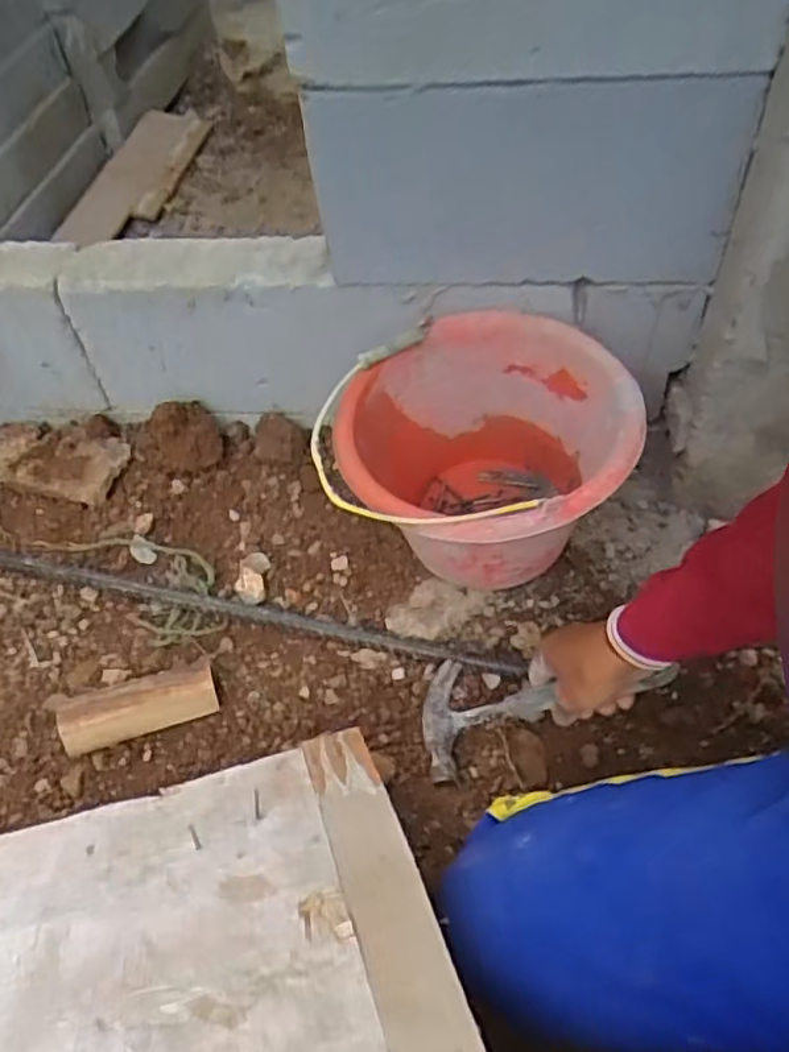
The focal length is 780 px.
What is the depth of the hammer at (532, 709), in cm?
73.3
